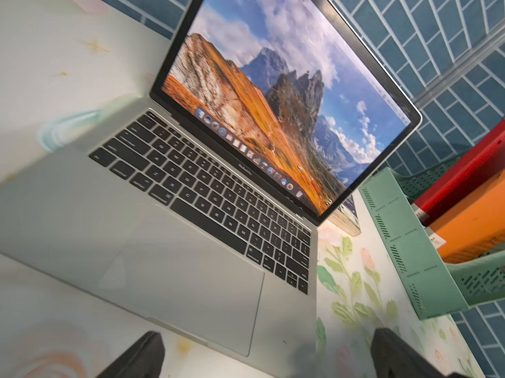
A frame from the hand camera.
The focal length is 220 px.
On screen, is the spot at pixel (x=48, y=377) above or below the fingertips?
below
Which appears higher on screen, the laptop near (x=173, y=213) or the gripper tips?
the laptop near (x=173, y=213)
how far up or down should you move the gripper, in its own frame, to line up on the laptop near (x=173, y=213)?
23 millimeters down
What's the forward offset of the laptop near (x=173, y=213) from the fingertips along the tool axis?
142 millimeters
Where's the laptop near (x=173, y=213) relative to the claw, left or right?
left
